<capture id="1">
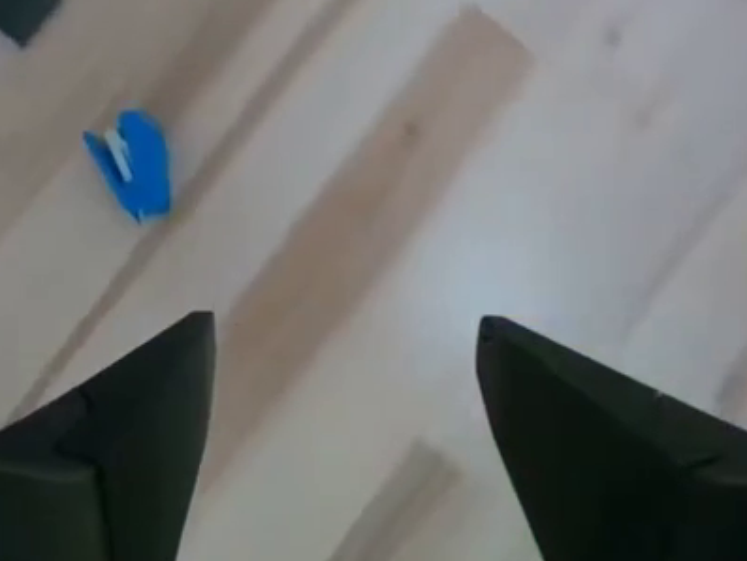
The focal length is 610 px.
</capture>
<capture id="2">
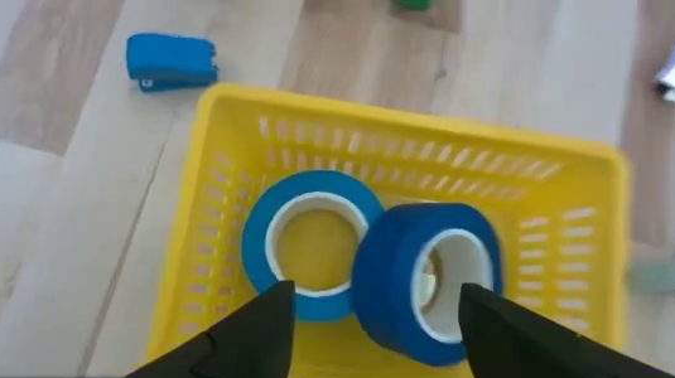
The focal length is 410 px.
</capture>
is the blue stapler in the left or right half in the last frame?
left
